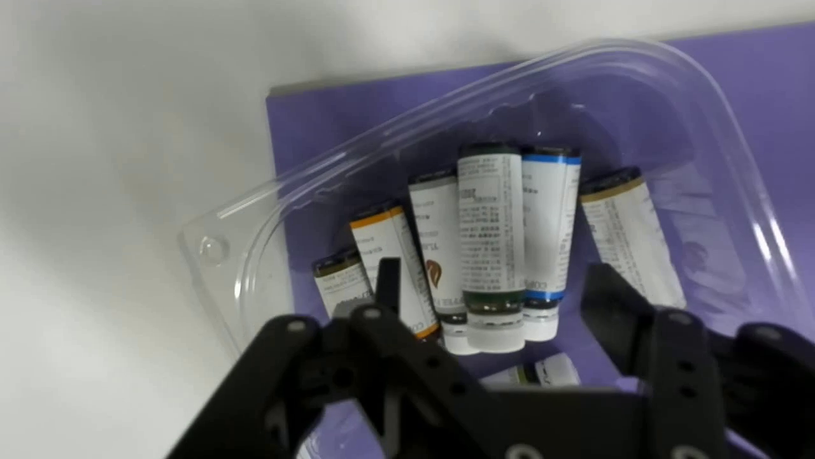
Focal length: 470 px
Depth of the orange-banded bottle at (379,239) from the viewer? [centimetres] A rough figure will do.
~19 cm
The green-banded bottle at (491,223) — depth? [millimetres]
~182 mm
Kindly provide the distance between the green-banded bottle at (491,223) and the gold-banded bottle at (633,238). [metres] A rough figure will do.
~0.05 m
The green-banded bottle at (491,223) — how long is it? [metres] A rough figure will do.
~0.08 m
